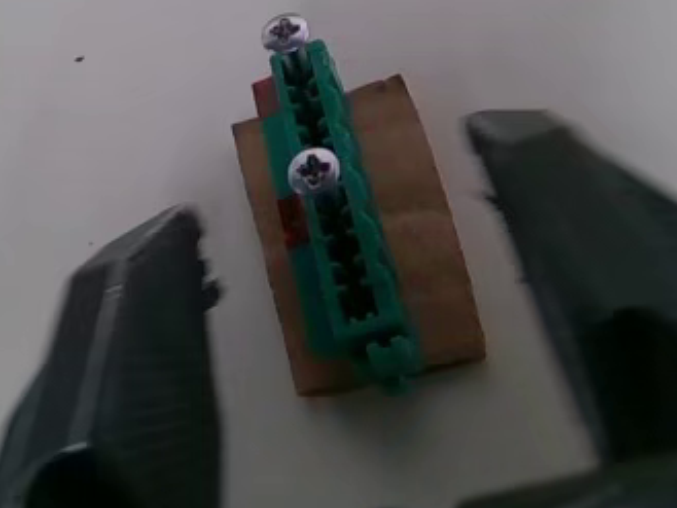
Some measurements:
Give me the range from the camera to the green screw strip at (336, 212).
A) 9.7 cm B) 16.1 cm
A)

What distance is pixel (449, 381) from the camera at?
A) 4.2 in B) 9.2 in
A)

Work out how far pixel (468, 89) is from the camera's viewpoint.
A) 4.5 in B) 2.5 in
A)

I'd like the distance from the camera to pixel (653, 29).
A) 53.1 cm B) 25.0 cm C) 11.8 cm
C)

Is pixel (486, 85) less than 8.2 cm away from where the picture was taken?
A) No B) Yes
A)

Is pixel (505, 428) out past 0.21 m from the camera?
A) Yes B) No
B)

